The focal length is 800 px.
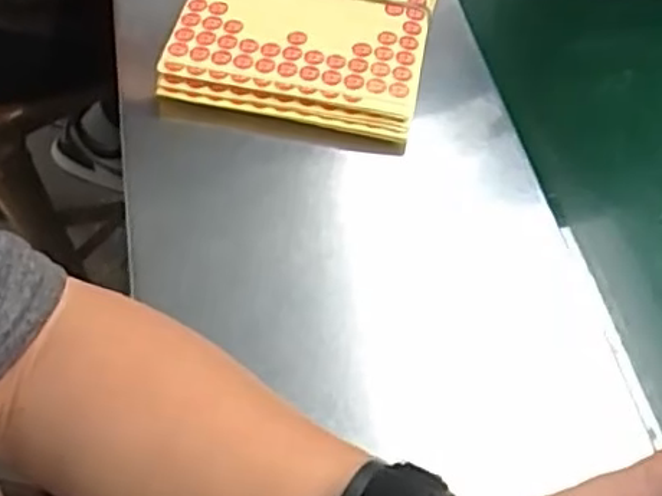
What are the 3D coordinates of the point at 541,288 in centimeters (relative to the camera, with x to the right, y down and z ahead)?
(12.3, 2.3, 46.8)

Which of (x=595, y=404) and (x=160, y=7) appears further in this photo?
(x=160, y=7)

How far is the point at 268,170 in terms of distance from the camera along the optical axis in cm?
47.9

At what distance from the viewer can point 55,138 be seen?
116.0 cm

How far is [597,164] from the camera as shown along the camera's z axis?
0.547 m

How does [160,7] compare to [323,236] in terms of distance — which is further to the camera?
[160,7]

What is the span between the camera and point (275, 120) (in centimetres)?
49.4

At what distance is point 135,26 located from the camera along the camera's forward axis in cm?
93.8

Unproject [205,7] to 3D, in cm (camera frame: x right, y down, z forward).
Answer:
(-8.2, -15.8, 51.4)

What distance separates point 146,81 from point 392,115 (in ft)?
1.952

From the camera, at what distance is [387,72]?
494 mm

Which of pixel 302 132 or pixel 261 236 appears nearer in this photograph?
pixel 261 236

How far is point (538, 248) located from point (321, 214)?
0.131 metres

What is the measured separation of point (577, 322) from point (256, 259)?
7.53 inches

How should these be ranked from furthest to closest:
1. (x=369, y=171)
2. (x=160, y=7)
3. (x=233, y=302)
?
1. (x=160, y=7)
2. (x=369, y=171)
3. (x=233, y=302)

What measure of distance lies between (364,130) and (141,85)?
1.938 ft

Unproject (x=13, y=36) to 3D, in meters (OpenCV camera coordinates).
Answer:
(-0.300, -0.201, 0.744)

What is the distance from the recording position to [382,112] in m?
0.485

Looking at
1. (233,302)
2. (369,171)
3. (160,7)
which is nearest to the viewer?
(233,302)

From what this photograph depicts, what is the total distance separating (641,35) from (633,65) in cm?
3.7

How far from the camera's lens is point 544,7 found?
651 millimetres

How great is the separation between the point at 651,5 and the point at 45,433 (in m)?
0.556

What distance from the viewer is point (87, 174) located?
1.179 meters
